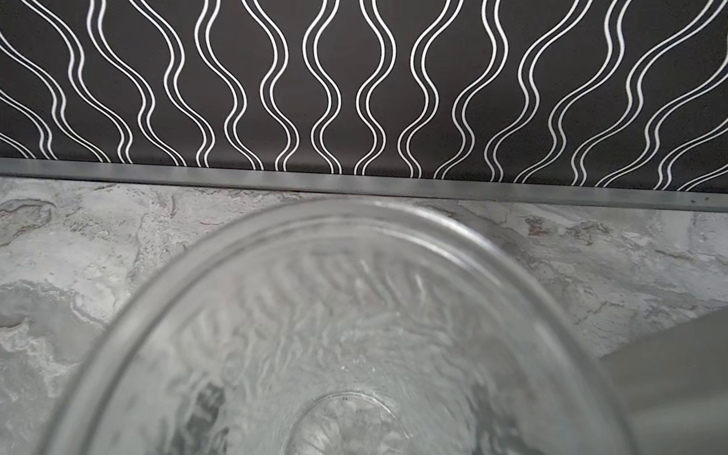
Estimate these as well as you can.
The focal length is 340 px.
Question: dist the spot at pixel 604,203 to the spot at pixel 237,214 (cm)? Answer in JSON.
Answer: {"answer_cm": 34.2}

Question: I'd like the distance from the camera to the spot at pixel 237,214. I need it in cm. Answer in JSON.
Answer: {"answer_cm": 29.7}

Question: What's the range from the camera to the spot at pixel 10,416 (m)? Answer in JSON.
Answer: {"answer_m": 0.211}

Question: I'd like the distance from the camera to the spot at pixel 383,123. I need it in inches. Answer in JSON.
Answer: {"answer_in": 12.1}

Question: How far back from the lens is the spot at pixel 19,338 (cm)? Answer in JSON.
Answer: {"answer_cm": 23.5}

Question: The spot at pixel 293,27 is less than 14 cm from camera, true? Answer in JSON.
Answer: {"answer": false}

